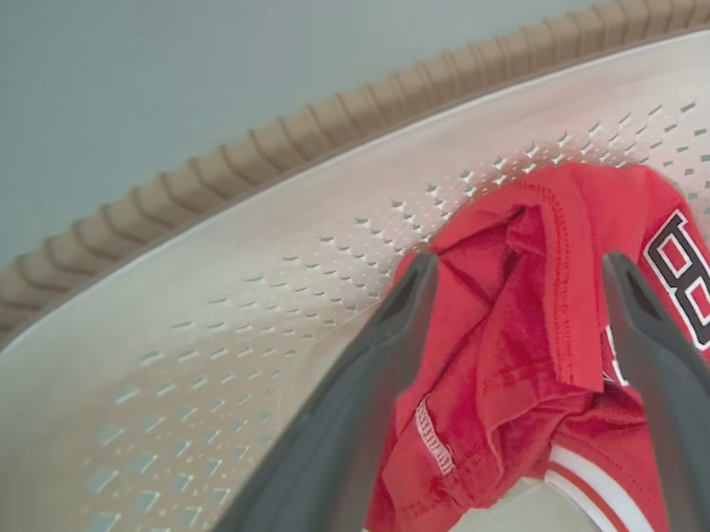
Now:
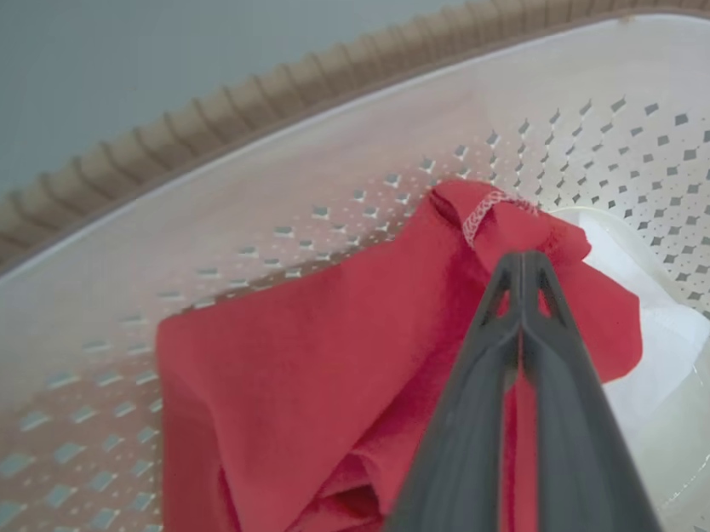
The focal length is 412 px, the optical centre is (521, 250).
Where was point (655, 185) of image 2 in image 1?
[709, 184]
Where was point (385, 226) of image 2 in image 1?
[450, 213]
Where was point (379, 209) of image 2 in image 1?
[448, 197]
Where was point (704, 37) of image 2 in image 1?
out of view
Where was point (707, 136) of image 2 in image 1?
out of view
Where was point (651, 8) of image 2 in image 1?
out of view
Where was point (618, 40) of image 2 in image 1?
[705, 47]
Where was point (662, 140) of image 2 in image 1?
out of view
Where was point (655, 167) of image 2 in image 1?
out of view
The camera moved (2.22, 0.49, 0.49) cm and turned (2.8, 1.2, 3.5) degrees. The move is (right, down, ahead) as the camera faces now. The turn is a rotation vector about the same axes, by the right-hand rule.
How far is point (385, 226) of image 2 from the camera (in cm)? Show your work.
In image 1: (450, 213)
Lens distortion: small
With the camera's turn undone = (450, 213) rotated by (-2.8, -1.2, -3.5) degrees = (440, 238)
Shift in x = 440 - 385 = 55 px
Pixels from centre = 440 - 521 = -81 px
Depth = (focal length × move right - pixels from centre × move ahead) / shift = (412 × 2.22 - (-81) × 0.49) / 55 = (914.64 - (-39.69)) / 55 = 954.33 / 55 = 17.4 cm
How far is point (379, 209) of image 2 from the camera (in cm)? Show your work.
In image 1: (448, 197)
Lens distortion: small
With the camera's turn undone = (448, 197) rotated by (-2.8, -1.2, -3.5) degrees = (437, 222)
Shift in x = 437 - 379 = 58 px
Pixels from centre = 437 - 521 = -84 px
Depth = (focal length × move right - pixels from centre × move ahead) / shift = (412 × 2.22 - (-84) × 0.49) / 58 = (914.64 - (-41.16)) / 58 = 955.8 / 58 = 16.5 cm
